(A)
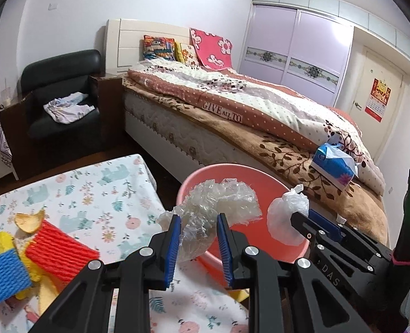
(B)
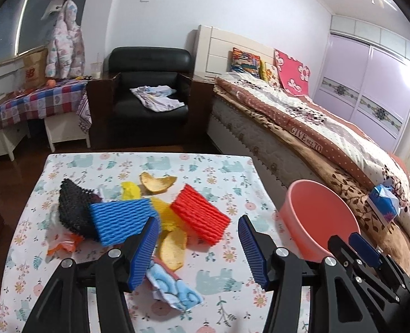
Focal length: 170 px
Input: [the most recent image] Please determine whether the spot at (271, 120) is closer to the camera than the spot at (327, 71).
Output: yes
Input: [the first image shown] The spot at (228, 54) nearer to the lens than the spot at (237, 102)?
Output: no
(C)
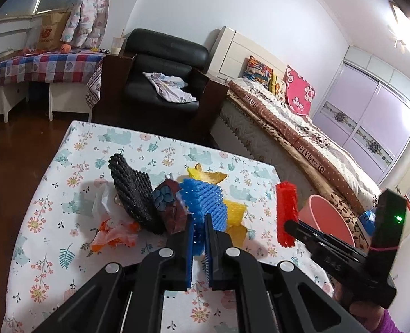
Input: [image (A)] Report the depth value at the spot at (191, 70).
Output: ~43.4 in
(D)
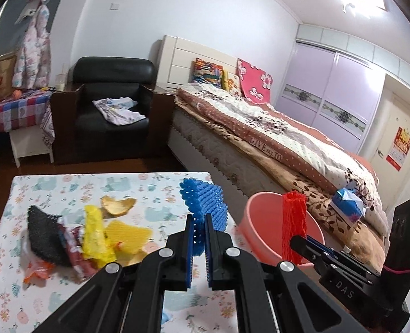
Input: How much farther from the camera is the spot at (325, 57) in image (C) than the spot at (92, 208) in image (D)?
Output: 67.3 in
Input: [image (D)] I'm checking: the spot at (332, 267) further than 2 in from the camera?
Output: yes
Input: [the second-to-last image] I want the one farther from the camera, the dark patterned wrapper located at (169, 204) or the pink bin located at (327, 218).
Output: the pink bin
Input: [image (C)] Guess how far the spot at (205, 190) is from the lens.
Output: ~5.5 in
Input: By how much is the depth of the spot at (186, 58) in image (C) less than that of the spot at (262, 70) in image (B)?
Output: 12.5 in
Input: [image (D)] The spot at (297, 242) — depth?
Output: ~6.4 in
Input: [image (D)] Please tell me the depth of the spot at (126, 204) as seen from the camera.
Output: ~11.9 in
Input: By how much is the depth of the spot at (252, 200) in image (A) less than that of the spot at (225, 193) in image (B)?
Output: 8.1 in
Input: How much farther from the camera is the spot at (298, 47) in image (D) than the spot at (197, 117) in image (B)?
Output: 41.8 in
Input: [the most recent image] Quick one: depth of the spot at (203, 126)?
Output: ~40.1 in
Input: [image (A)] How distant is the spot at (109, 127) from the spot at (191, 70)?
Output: ~28.0 in
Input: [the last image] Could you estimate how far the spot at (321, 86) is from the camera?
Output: ~86.5 in
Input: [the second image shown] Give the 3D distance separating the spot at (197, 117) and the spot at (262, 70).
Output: ~44.5 in
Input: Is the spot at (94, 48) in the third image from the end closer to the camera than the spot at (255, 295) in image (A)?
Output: no
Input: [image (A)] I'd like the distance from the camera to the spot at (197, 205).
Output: ~5.3 in
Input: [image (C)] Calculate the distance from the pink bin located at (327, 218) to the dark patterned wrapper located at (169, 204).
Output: ~19.6 in
